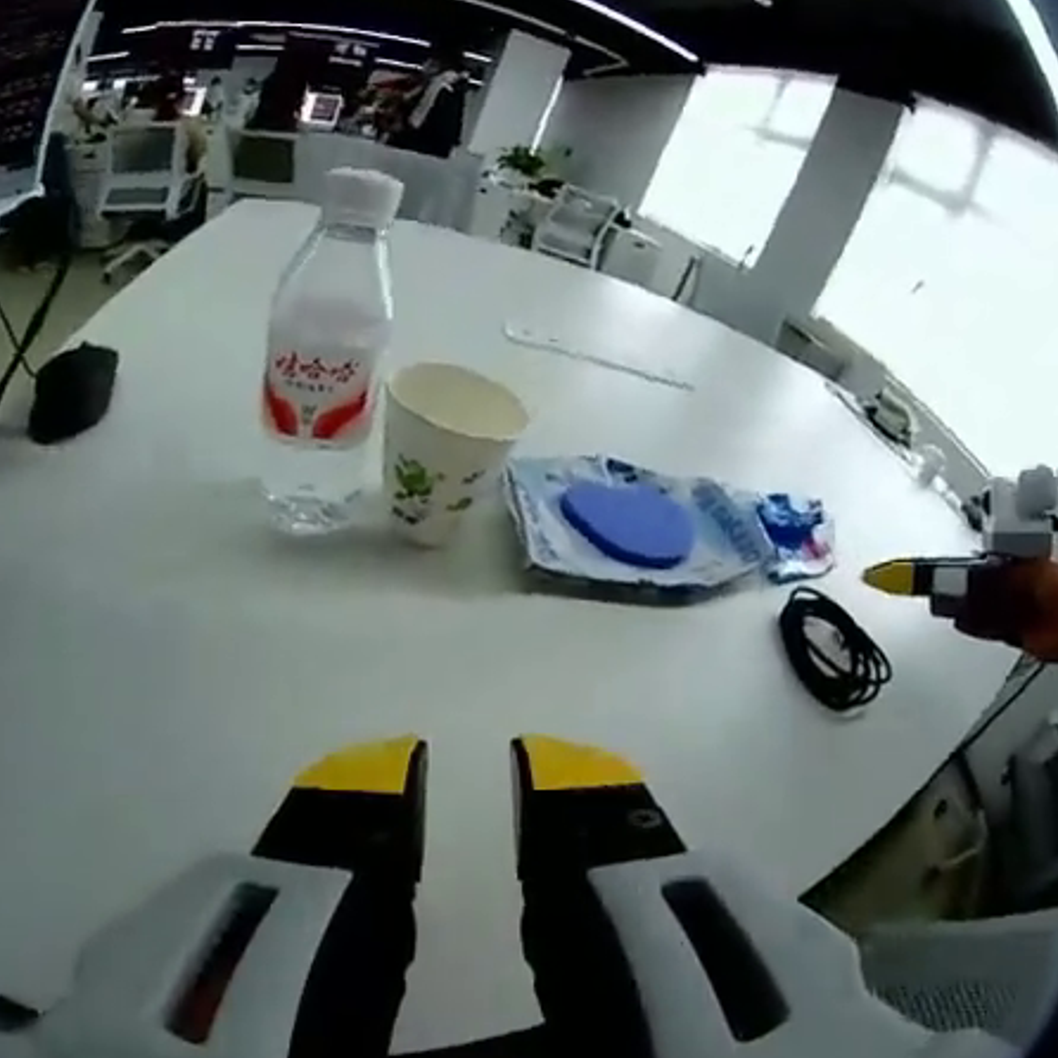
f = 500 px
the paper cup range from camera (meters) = 0.24
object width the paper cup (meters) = 0.06
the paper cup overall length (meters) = 0.09
